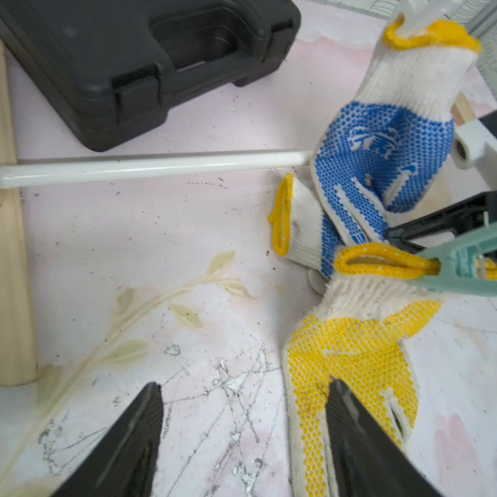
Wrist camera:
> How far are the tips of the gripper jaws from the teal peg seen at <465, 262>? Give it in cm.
Something like 12.2 cm.
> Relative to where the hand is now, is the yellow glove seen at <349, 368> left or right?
Looks like right.
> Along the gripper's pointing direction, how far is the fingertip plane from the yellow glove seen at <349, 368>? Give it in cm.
About 9.1 cm, forward only.
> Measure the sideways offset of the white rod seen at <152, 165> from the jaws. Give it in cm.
6.7 cm to the left, more or less.
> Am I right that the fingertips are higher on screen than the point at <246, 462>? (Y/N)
Y.
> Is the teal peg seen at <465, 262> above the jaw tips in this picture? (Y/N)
Y.
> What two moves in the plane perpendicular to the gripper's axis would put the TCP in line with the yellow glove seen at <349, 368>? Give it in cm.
Go 8.1 cm to the right and 9.6 cm down.
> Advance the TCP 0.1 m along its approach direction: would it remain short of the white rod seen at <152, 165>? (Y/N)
Y.
